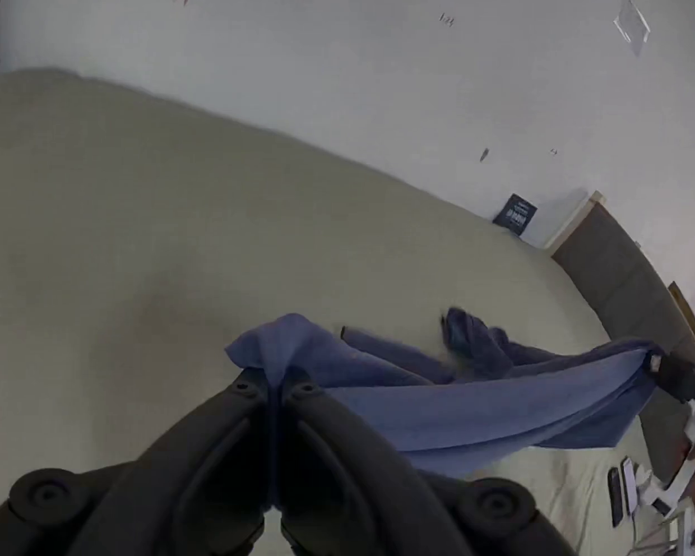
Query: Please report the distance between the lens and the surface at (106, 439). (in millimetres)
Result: Approximately 188 mm.
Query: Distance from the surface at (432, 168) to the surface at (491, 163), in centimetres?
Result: Approximately 22.2 cm.
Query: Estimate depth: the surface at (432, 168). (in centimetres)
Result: Approximately 94.6 cm.
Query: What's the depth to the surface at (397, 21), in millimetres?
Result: Approximately 608 mm.
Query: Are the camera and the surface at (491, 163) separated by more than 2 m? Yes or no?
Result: No.
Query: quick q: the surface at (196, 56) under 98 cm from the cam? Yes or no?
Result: Yes.
